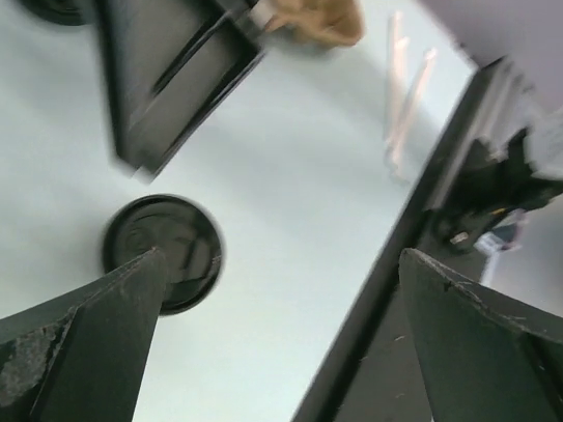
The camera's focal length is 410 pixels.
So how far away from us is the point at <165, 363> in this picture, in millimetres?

362 millimetres.

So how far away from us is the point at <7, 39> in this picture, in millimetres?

371 millimetres.

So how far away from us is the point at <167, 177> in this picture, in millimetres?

405 millimetres.

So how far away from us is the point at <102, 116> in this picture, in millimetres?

391 millimetres.

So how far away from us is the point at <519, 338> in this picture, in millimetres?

74 millimetres.

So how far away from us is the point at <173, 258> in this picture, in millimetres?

281 millimetres.

